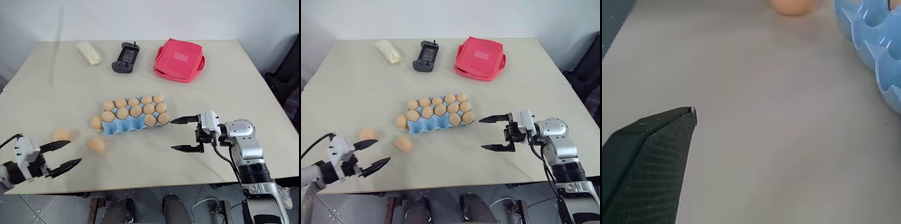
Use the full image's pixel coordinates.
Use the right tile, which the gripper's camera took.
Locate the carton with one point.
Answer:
(888, 50)

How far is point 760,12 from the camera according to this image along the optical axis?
1.114 feet

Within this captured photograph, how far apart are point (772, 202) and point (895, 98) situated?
0.095 meters

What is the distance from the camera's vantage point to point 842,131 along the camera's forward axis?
0.233m

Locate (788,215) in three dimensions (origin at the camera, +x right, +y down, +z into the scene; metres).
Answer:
(0.018, 0.050, 0.189)

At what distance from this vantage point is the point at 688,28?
1.038 ft

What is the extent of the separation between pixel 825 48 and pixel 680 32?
0.117m

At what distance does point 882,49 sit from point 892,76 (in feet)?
0.064

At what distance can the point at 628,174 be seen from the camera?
6.9 centimetres

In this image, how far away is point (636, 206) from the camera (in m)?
0.072

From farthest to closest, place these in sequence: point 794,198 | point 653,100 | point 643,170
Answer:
1. point 653,100
2. point 794,198
3. point 643,170

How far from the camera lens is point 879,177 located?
8.11 inches

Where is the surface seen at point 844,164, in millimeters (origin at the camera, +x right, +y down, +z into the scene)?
(52, 29, 213)

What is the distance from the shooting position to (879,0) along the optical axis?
31.1cm

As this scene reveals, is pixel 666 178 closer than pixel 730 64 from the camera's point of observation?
Yes

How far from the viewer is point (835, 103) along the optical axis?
253 mm

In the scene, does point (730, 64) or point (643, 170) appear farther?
point (730, 64)

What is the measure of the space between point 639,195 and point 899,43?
252mm
